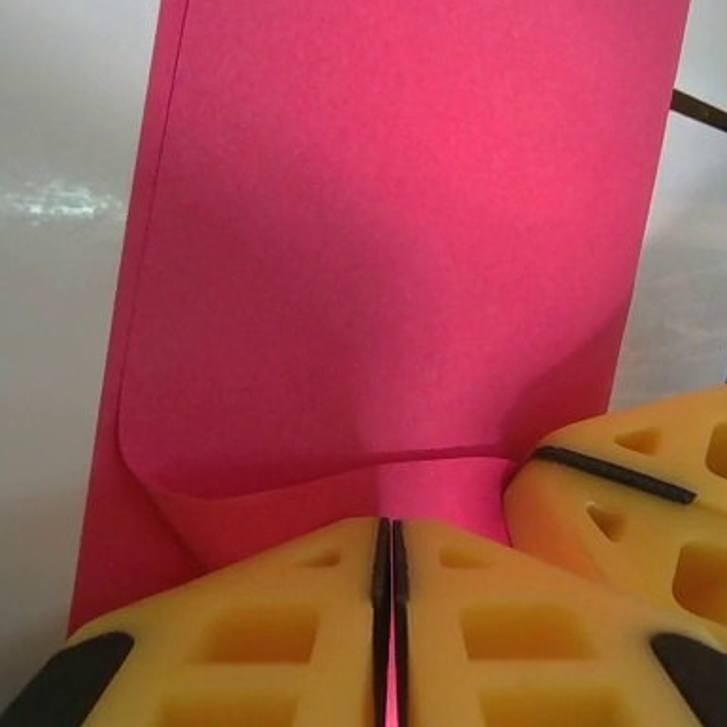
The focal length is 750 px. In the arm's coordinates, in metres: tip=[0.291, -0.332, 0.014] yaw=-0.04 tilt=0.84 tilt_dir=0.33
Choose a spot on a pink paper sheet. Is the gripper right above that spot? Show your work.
Pink paper sheet: pixel (416, 48)
Where the gripper would land: (365, 537)
Gap right in the image ≈ 0.009 m
Gap up in the image ≈ 0.061 m
Image right, in the arm's axes = (cos(yaw), sin(yaw)) = (cos(-0.04), sin(-0.04)) = (0.999, -0.040)
Image up, in the arm's axes = (-sin(yaw), cos(yaw)) = (0.040, 0.999)
Move = gap right · image right + gap up · image up = 0.009 · (0.999, -0.040) + 0.061 · (0.040, 0.999) = (0.011, 0.061) m
New position = tip + move = (0.291, -0.332) + (0.011, 0.061) = (0.302, -0.271) m
Distance to move = √(0.011² + 0.061²) = 0.062 m
Lined up (within 0.02 m)? 0.062 ≥ 0.02, so no
